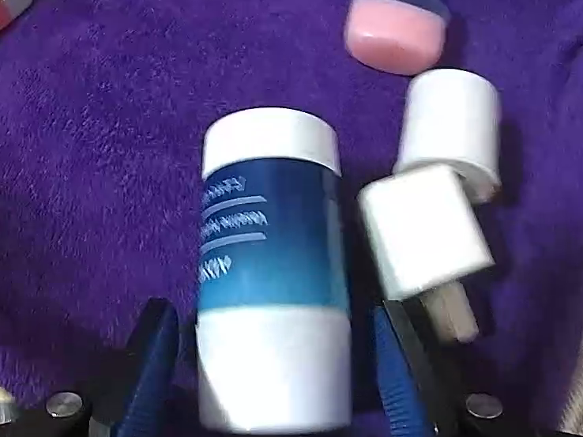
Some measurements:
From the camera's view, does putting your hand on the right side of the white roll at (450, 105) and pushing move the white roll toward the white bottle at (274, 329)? yes
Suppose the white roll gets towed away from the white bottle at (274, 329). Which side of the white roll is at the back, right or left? left
